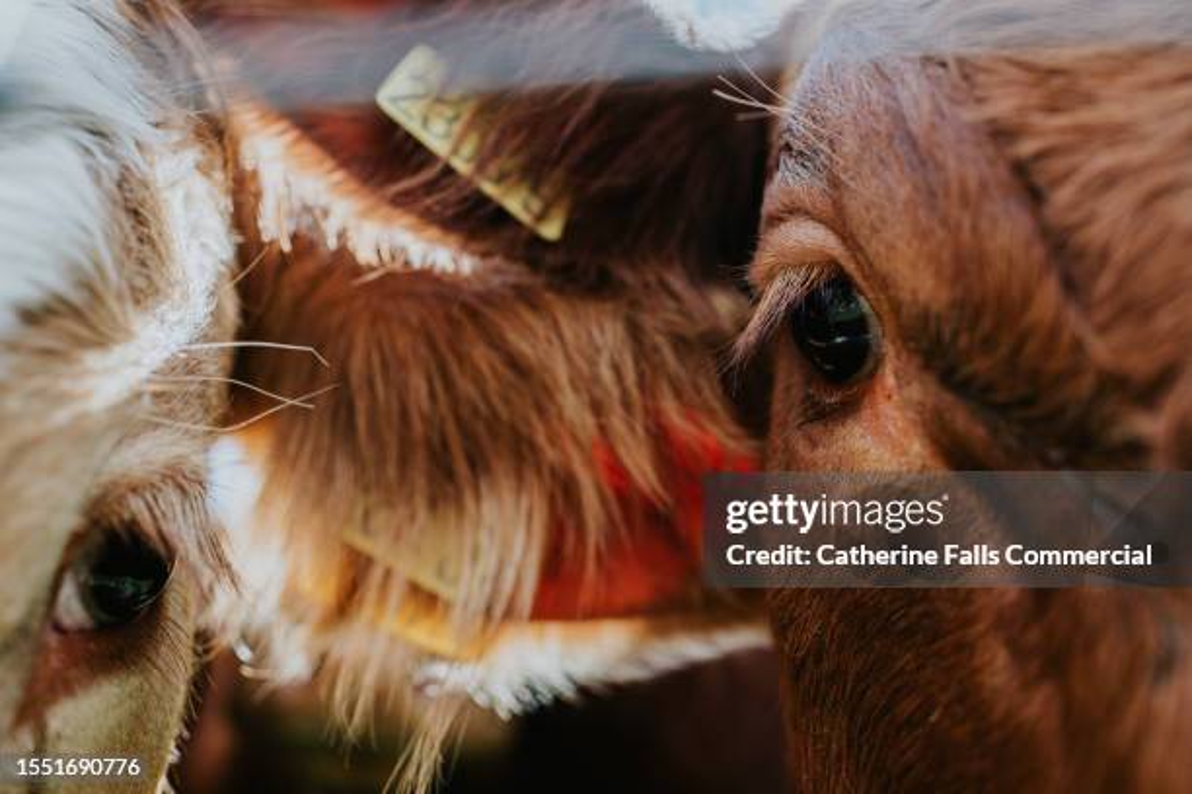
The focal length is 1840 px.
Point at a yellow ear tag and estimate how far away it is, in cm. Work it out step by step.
Location: (464, 141)
Edges: (394, 69), (561, 236)
Size in pixels = √((561 - 394)² + (236 - 69)²) = 236 px
True size ≈ 6.0 cm
Depth = focal length × true size / size in pixels = 1840 × 6.0 / 236 = 46.8 cm
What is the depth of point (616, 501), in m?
0.514
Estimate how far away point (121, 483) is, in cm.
40.8
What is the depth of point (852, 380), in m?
0.411
